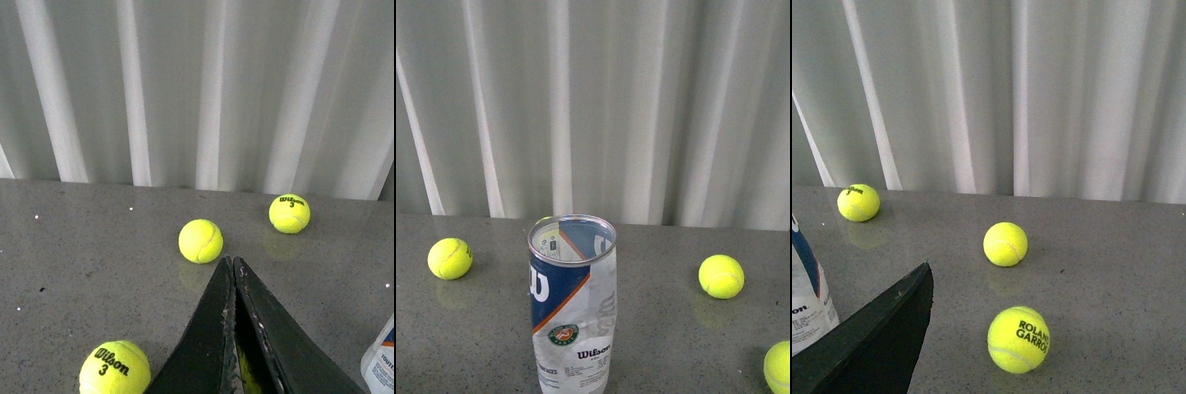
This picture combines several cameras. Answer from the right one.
- Vertical misalignment, gripper frame, to the can @ (794, 279): how much and which way? Report lengths in inches. Number only. Positive means up.
= -5.3
- need to line the fingers up with the can @ (794, 279), which way, left or right?
= left
- Find the distance between the can @ (794, 279) and the camera. Report lengths in inches. Number only.
= 11.3
